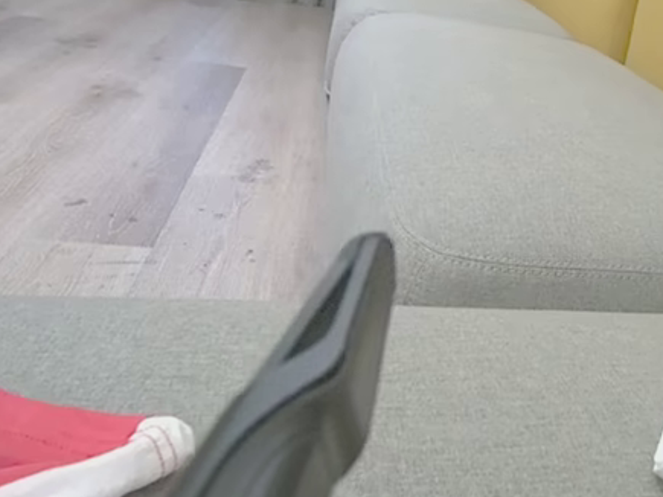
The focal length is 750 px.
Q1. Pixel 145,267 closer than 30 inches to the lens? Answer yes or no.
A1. no

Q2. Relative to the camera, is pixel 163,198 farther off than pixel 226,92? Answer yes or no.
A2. no

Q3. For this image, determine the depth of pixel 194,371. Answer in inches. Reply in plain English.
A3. From where the picture was taken, pixel 194,371 is about 13.7 inches away.

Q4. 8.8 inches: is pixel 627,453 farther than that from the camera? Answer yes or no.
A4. yes

